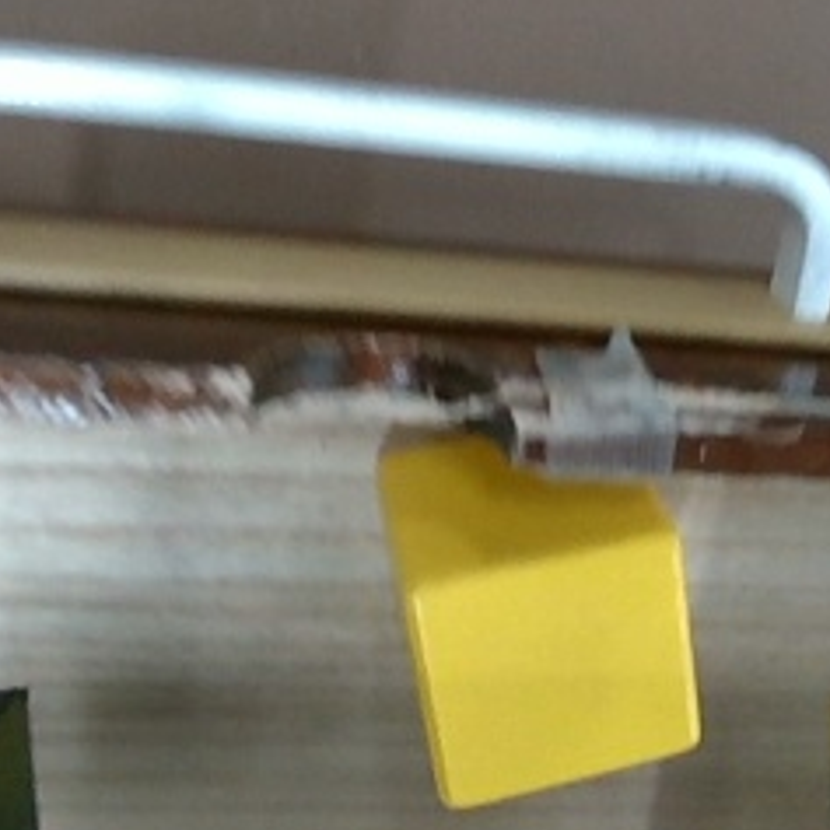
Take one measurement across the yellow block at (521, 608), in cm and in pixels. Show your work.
Physical size ≈ 4.7 cm
Endpoints: (407, 631), (686, 575)
Apparent size = √((686 − 407)² + (631 − 575)²) = 285 px
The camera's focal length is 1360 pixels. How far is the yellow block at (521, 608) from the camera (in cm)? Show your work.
Distance = focal length × physical size ÷ apparent size = 1360 × 4.7 ÷ 285 = 22.4 cm
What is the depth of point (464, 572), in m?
0.220
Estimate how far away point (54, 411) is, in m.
0.181
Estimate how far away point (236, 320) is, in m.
0.206
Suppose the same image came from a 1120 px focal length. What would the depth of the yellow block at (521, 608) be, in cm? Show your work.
Distance = focal length × physical size ÷ apparent size = 1120 × 4.7 ÷ 285 = 18.5 cm
